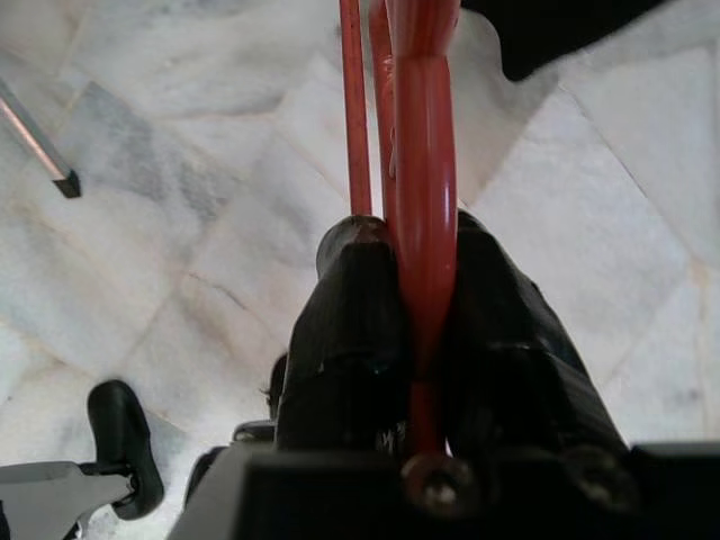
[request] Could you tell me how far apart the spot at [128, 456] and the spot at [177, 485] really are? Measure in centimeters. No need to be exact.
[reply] ~8 cm
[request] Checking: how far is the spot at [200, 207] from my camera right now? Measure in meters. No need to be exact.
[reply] 0.64 m.
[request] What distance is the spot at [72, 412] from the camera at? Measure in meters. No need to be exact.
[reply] It's roughly 0.63 m from the lens.
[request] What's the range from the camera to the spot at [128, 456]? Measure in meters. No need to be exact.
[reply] Its depth is about 0.61 m.
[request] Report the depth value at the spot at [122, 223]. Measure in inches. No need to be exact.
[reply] Roughly 25 in from the viewpoint.
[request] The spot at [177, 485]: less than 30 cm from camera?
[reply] No.
